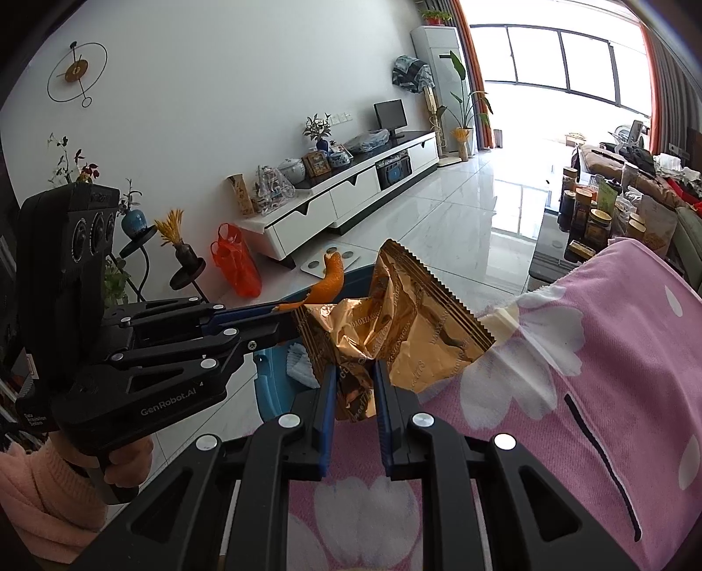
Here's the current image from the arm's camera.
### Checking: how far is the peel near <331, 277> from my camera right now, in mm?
~181 millimeters.

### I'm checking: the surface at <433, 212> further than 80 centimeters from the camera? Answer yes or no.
Yes.

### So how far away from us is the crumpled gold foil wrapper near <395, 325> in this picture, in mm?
~134 millimeters.

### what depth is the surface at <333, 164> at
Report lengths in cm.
~168.9 centimeters.

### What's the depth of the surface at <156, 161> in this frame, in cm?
~102.6 centimeters.

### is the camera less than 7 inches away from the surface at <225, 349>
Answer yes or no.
Yes.

